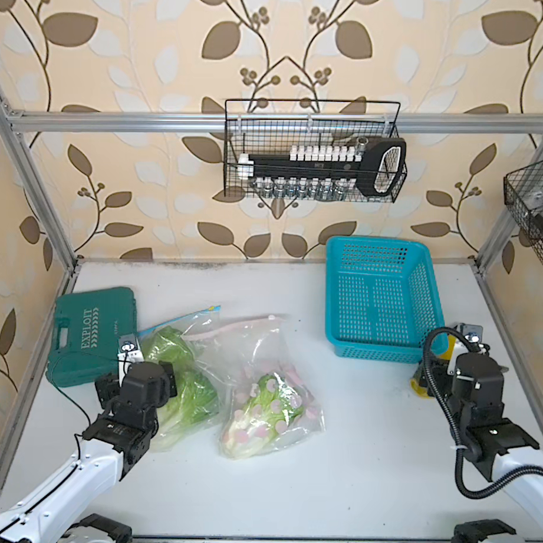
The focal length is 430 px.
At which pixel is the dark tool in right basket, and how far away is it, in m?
(540, 223), 0.773 m
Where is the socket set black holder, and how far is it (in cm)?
(375, 165), 84.9 cm
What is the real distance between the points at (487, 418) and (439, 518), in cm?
28.2
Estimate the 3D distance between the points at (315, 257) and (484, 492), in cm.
79.2
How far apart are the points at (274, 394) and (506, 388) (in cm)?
55.0
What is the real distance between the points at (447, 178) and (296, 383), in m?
0.63
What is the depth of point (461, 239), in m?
1.20
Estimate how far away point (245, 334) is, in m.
0.98
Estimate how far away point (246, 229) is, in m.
1.18
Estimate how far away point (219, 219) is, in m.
1.14
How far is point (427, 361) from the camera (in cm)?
78.0
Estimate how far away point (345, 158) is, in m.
0.84
